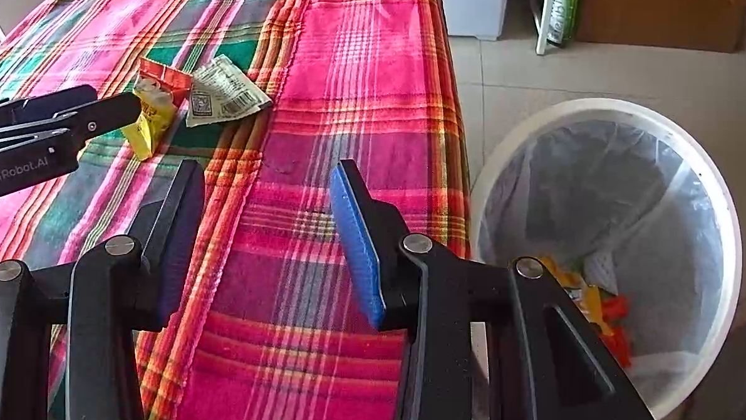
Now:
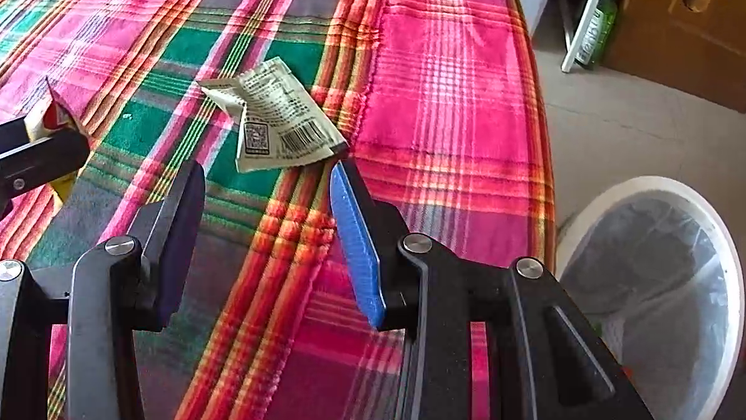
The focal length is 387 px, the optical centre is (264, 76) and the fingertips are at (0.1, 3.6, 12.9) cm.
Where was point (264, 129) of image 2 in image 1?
[207, 99]
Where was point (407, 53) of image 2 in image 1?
[323, 34]
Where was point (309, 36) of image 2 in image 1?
[247, 36]
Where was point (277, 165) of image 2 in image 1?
[217, 121]
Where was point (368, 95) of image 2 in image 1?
[289, 67]
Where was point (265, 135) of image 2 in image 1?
[208, 103]
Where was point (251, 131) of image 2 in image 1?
[197, 100]
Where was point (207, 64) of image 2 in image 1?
[170, 69]
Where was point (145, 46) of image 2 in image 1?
[125, 66]
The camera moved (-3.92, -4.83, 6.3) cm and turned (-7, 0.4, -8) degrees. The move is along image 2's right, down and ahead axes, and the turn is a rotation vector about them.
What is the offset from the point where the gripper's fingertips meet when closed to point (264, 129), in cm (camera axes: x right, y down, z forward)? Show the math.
Same point in image 1: (207, 99)
Lens distortion: small
With the camera's turn undone = (207, 99) rotated by (7, -0.4, 8) degrees = (205, 43)
Shift in y = 43 - 129 = -86 px
Pixels from centre = 43 - 76 = -33 px
Depth = (focal length * move down - pixels from centre * move ahead) / shift = (387 * (-4.83) - (-33) * 6.3) / (-86) = (-1869.21 - (-207.9)) / (-86) = -1661.31 / (-86) = 19.3 cm
Right of the camera = (x - centre x) * depth / focal length = (264 - 264) * 19.3 / 387 = 0.0 cm
Down from the camera = (y - centre y) * depth / focal length = (129 - 76) * 19.3 / 387 = 2.6 cm
From the fingertips = (right, down, depth) - fingertips = (0.0, 2.6, 19.3) - (0.1, 3.6, 12.9) = (-0.1, -1.0, 6.4) cm
Would the fingertips close on that exact spot? no
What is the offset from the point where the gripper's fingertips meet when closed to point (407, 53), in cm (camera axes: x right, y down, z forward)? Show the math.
Same point in image 1: (323, 34)
Lens distortion: too large to triangulate
Depth: about 23.1 cm
Right of the camera: about 9.0 cm
Down from the camera: about -1.4 cm
From the fingertips = (right, down, depth) - fingertips = (9.0, -1.4, 23.1) - (0.1, 3.6, 12.9) = (8.9, -5.0, 10.2) cm
Would the fingertips close on that exact spot? no
